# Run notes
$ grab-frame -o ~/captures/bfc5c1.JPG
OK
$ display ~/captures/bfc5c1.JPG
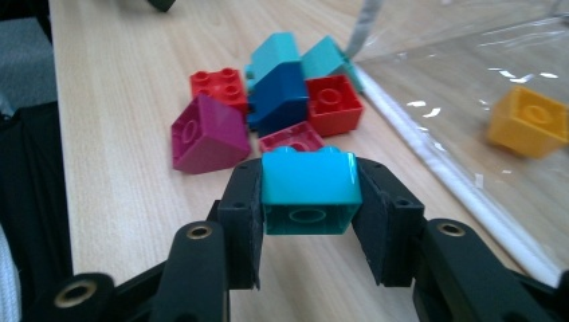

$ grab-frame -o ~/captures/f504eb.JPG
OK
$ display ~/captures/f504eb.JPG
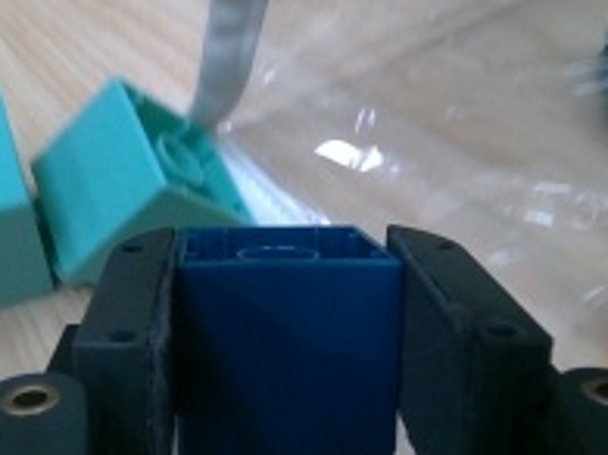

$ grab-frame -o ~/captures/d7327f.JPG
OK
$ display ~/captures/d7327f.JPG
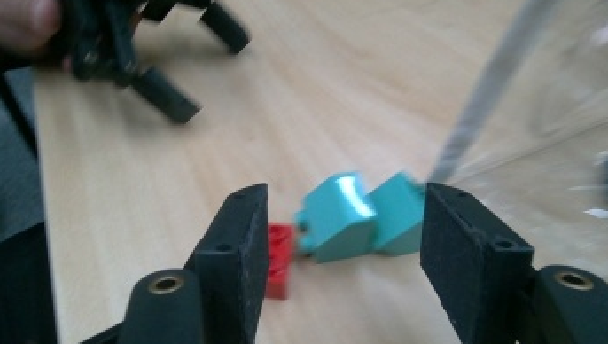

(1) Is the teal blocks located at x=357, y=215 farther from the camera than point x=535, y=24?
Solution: yep
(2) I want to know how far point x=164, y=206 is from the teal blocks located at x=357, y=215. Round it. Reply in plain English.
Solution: I'd say 11 cm.
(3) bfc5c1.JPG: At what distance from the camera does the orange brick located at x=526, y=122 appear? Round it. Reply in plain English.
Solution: Roughly 16 cm from the viewpoint.
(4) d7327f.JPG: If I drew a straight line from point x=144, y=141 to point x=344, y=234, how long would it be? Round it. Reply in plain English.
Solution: Around 16 cm, point to point.
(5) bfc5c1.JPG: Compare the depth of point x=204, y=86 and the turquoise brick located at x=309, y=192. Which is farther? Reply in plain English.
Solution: Point x=204, y=86 is further away.
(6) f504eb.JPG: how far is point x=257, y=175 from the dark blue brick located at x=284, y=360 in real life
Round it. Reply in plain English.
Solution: My estimate is 8 cm.
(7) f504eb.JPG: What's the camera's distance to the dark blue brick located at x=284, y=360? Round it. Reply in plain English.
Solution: Estimated at 9 cm.
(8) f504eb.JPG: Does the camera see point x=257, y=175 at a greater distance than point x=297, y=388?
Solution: yep
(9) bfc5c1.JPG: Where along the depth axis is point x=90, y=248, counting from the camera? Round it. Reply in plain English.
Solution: The depth is 14 cm.
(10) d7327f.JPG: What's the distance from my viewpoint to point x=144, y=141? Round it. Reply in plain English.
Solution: Point x=144, y=141 sits about 26 cm away.
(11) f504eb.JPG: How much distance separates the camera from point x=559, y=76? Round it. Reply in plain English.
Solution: Looks like 21 cm.
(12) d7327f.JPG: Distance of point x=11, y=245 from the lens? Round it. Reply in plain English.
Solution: That's 29 cm.
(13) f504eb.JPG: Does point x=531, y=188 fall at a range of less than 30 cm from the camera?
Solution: yep
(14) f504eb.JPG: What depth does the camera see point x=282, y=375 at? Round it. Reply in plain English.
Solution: That's 9 cm.
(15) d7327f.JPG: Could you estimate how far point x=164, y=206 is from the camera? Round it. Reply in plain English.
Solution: Its depth is about 22 cm.
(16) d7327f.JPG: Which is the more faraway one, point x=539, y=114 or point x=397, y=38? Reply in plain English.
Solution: Looks like point x=397, y=38.
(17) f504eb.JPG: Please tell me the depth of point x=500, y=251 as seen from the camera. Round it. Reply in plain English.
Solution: 16 cm or so.
